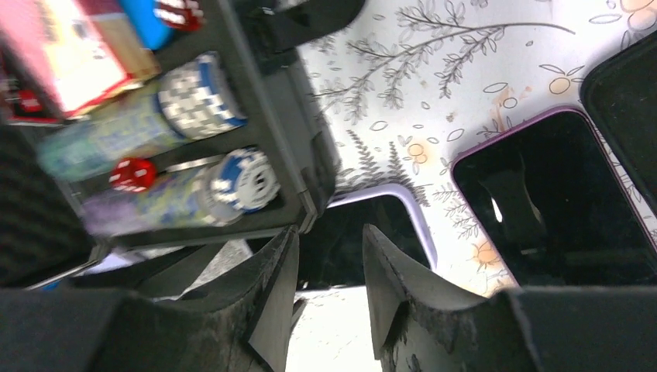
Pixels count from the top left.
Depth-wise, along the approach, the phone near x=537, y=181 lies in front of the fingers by 1.5 inches.
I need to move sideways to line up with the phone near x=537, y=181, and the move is 4.4 inches right.
